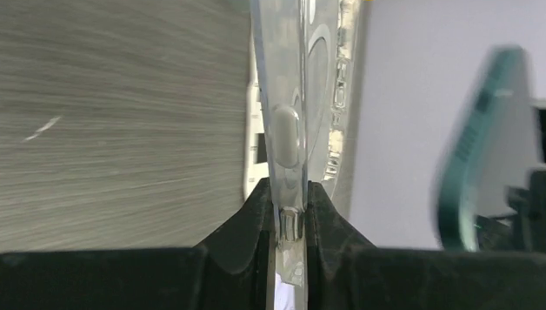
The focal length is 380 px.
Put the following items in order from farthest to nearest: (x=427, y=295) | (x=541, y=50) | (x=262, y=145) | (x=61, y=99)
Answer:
(x=541, y=50) > (x=262, y=145) > (x=61, y=99) > (x=427, y=295)

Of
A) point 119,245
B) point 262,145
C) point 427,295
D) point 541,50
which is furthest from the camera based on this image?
point 541,50

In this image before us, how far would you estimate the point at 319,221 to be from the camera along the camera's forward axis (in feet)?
0.322

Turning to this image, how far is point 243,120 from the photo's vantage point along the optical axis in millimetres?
423

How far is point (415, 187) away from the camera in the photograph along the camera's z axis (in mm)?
794

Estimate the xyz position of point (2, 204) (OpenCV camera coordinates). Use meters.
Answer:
(-0.153, 0.028, 0.221)

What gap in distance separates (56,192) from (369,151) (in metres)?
0.686

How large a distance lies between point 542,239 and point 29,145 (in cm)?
29.3

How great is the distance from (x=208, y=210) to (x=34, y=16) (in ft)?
0.739

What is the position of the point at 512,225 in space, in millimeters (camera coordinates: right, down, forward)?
(141, 41, 213)

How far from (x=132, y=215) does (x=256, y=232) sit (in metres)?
0.238

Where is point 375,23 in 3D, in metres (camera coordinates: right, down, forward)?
(0.230, -0.296, 0.819)

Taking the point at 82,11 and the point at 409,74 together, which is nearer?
the point at 82,11

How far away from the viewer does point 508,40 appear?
701 millimetres

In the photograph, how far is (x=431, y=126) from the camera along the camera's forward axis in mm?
773

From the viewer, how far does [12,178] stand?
0.224 m

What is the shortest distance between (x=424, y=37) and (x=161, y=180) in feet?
2.200

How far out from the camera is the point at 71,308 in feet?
0.106

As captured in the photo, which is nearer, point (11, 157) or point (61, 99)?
point (11, 157)

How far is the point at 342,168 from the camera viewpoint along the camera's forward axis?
76.3cm

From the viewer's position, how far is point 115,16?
26.6cm

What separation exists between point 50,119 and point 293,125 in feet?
0.632

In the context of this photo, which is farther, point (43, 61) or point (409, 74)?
point (409, 74)
